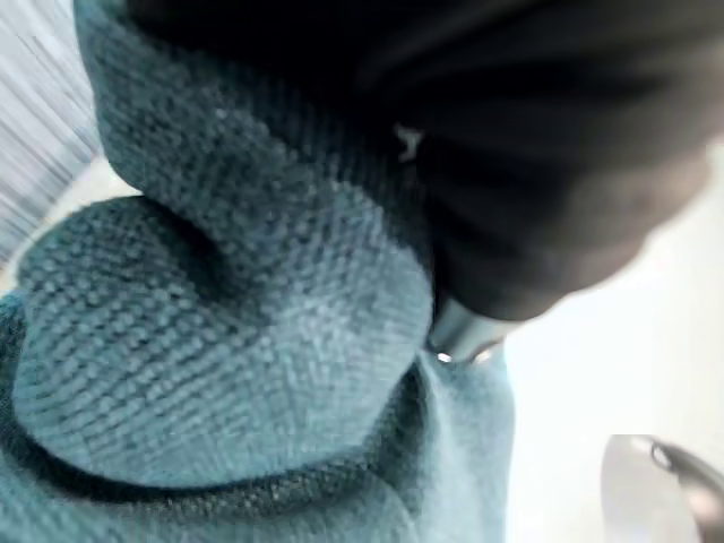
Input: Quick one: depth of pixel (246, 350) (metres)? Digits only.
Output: 0.062
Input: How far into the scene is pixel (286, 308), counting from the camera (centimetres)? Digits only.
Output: 6.3
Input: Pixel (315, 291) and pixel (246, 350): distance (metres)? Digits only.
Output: 0.016
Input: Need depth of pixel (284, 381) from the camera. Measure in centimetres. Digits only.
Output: 6.7
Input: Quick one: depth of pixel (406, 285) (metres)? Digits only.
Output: 0.072
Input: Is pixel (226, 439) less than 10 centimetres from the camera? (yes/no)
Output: Yes.
